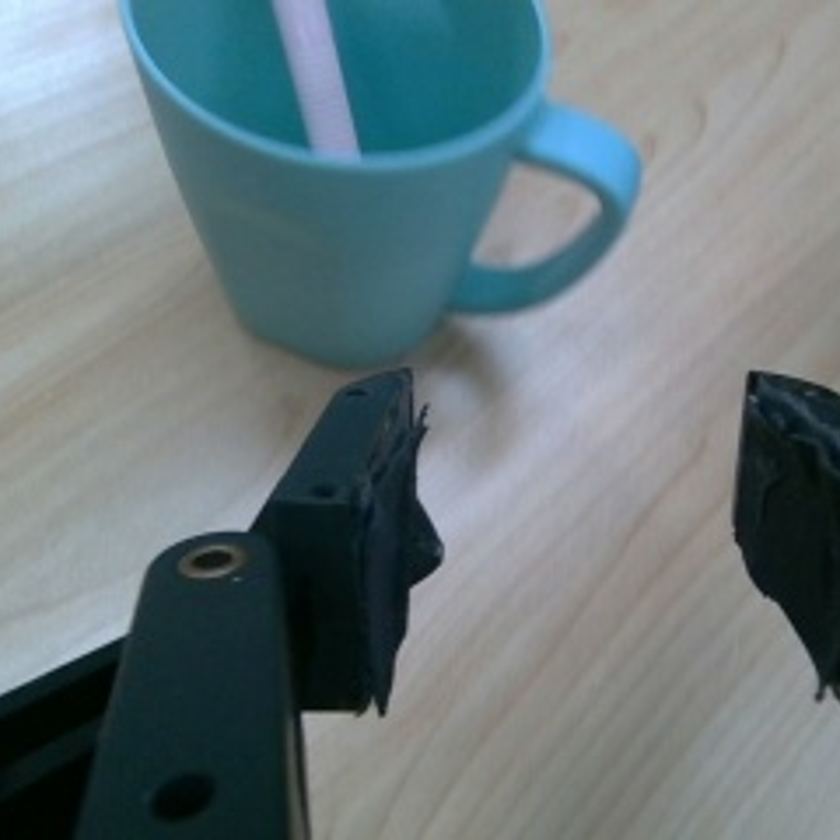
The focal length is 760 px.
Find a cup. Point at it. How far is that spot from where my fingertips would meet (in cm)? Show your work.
Where the fingertips would meet: pixel (572, 433), depth ≈ 11.2 cm
Cup: pixel (337, 236), depth ≈ 16.4 cm
Forward = object depth - fingertip depth = 16.4 - 11.2 = 5.2 cm
Right of the fingertips ≈ -4.6 cm
Down from the fingertips ≈ -4.2 cm
Distance = √(forward² + right² + down²) = √(5.2² + (-4.6)² + (-4.2)²) = 8.1 cm
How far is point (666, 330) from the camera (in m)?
0.26
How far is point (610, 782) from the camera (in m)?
0.20
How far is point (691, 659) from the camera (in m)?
0.22
